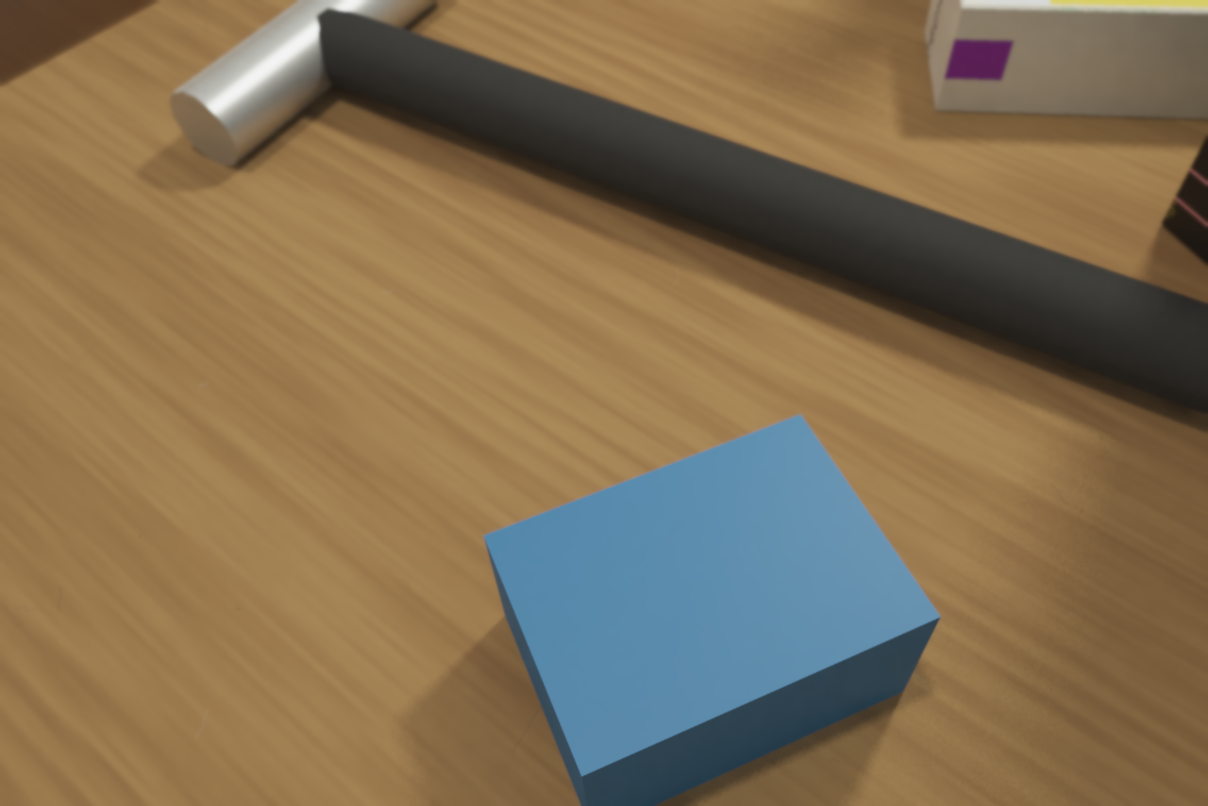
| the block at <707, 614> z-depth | 18.9 cm |
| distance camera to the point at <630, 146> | 29.2 cm |
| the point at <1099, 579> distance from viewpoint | 22.8 cm |
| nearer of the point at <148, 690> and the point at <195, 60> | the point at <148, 690> |
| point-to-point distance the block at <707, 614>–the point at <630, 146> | 15.3 cm |
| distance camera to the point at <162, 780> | 21.0 cm |
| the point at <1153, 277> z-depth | 28.3 cm |
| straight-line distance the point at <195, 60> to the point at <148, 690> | 24.0 cm |
